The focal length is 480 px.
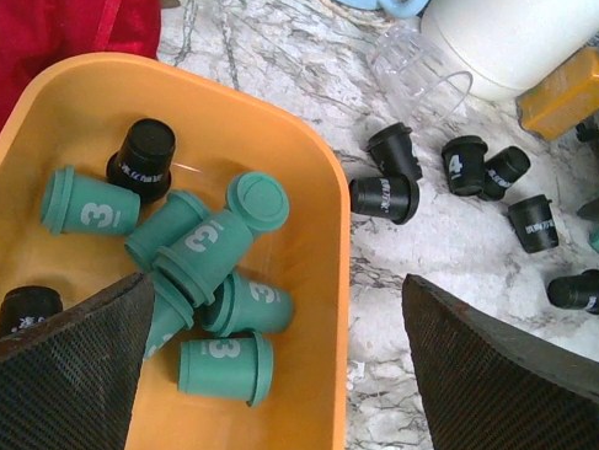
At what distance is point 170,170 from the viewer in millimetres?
266

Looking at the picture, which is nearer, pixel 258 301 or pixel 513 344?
pixel 513 344

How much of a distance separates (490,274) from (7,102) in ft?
1.129

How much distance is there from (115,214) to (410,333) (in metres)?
0.159

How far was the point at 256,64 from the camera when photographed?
369 millimetres

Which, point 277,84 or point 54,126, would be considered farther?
point 277,84

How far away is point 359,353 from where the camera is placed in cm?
29.5

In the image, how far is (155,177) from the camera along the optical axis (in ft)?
0.833

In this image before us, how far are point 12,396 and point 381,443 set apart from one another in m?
0.243

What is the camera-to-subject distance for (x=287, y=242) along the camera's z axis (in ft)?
0.954

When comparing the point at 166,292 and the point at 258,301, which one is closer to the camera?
the point at 166,292

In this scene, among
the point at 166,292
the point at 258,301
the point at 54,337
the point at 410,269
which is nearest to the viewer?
the point at 54,337

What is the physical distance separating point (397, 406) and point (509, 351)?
0.725 ft

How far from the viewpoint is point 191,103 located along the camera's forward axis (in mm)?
259

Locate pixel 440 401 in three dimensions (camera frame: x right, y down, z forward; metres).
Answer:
(0.034, 0.042, 0.115)

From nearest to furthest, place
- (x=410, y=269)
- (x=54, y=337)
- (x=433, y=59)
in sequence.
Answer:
(x=54, y=337) → (x=410, y=269) → (x=433, y=59)

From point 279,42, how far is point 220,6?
5.4 cm

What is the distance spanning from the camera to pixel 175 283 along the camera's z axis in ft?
0.733

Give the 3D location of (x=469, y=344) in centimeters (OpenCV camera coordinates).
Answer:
(3.4, 2.4, 9.8)

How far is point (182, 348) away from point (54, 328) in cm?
13.5

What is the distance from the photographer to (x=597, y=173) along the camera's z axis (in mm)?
517

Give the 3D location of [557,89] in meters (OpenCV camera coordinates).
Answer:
(0.244, -0.129, 0.461)

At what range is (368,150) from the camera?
370 mm
